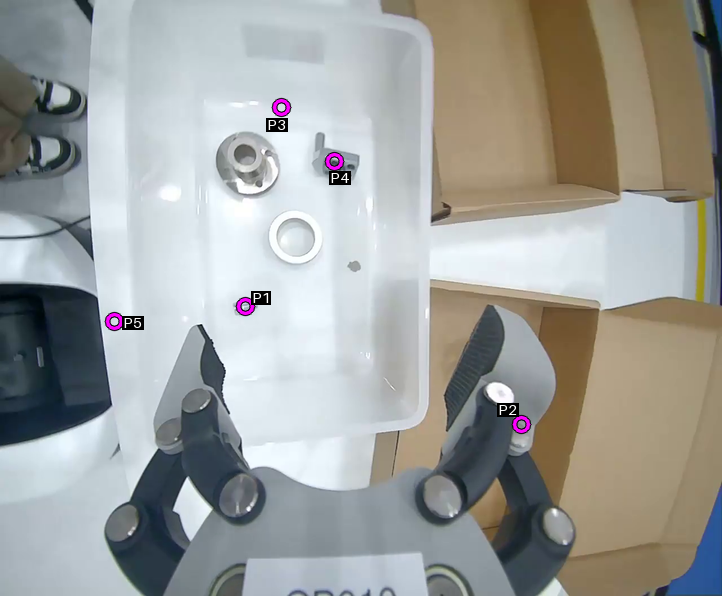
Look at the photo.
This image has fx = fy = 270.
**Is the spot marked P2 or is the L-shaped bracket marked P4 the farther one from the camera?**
the L-shaped bracket marked P4

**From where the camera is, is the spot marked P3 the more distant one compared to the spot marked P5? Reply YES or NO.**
YES

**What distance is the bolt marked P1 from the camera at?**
about 0.268 m

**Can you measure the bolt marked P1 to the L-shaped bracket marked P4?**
about 0.167 m

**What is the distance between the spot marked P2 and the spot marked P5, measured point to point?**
about 0.223 m

